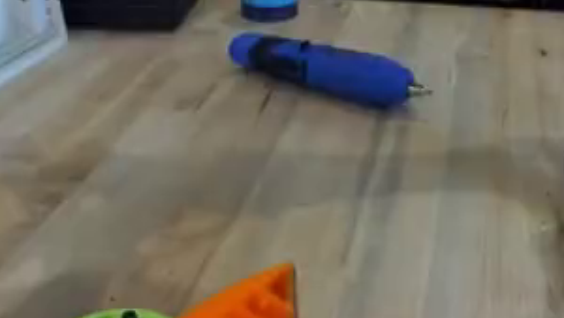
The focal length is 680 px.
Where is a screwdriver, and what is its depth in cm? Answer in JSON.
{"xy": [360, 78], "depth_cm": 63.9}
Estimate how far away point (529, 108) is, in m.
0.654
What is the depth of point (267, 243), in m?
0.481
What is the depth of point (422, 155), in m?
0.582
